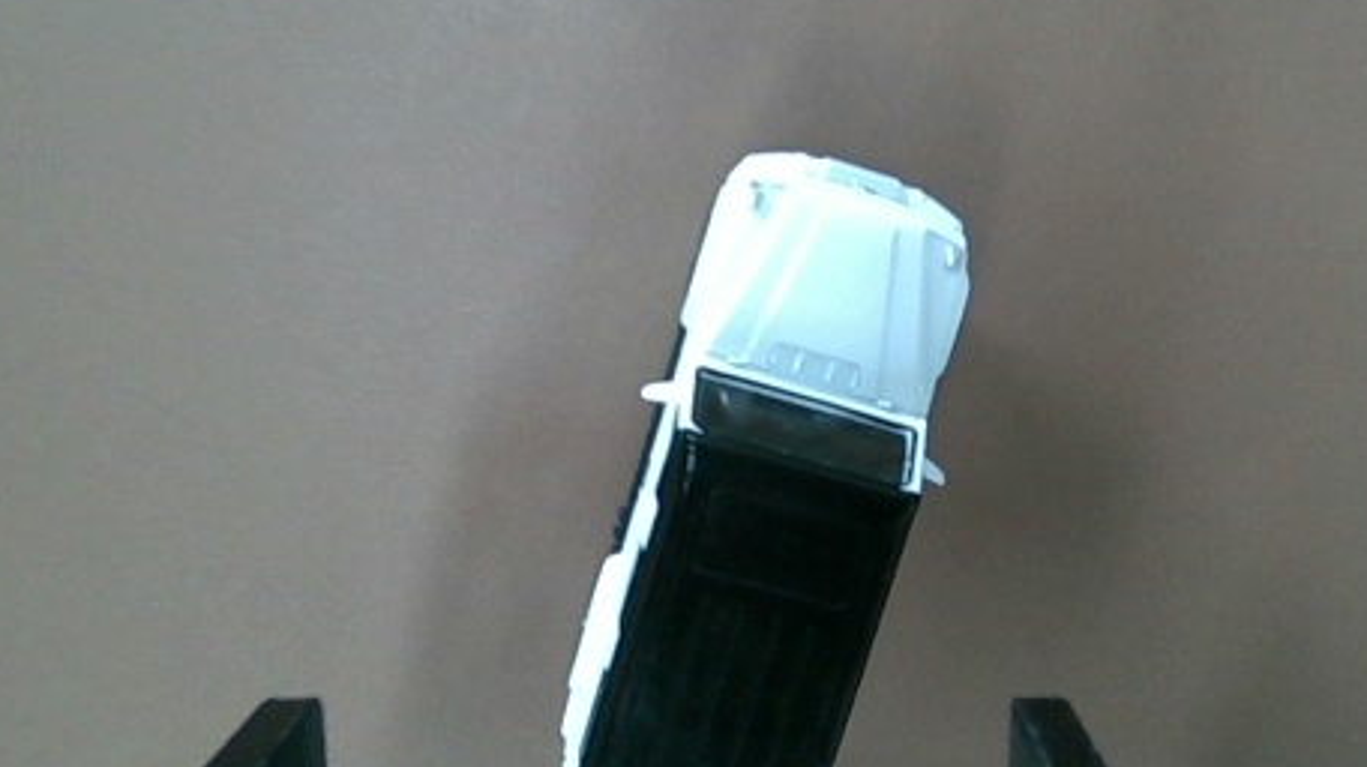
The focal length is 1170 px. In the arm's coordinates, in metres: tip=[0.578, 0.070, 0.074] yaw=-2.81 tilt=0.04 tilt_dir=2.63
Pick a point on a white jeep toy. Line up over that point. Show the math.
White jeep toy: at (795, 507)
Going straight down, the gripper lands at: (677, 620)
Gap right in the picture: about 0.021 m
Gap up in the picture: about 0.019 m
Picture right, in the arm's axes = (cos(yaw), sin(yaw)) = (cos(-2.81), sin(-2.81)) = (-0.946, -0.326)
Picture up, in the arm's axes = (-sin(yaw), cos(yaw)) = (0.326, -0.946)
Move = gap right * picture right + gap up * picture up = 0.021 * (-0.946, -0.326) + 0.019 * (0.326, -0.946) = (-0.014, -0.025) m
New position = tip + move = (0.578, 0.070) + (-0.014, -0.025) = (0.564, 0.045) m
Length of the move = sqrt((-0.014)^2 + (-0.025)^2) = 0.029 m
Lined up to begin with (within 0.02 m)? 0.029 >= 0.02, so no
